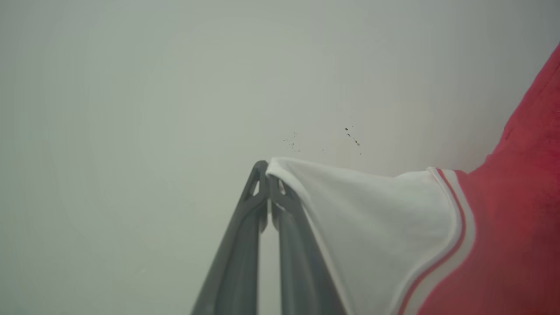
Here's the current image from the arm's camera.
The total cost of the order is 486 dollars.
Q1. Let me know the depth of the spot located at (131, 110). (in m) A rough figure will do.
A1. about 0.38 meters

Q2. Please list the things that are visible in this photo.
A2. Gripper fingers, red and white cloth, pale surface, small specks

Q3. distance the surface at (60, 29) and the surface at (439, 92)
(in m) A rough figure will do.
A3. about 0.71 meters

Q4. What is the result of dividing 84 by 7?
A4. Dividing 84 by 7 gives 12.

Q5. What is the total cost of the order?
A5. 486 dollars

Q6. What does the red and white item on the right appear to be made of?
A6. Fabric

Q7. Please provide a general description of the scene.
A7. Dark grey gripper fingers hold the white corner of a red and white piece of cloth. Behind them is a plain, pale surface with a few small dark specks.

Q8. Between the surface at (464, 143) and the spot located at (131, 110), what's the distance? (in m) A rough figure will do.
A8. about 0.59 meters

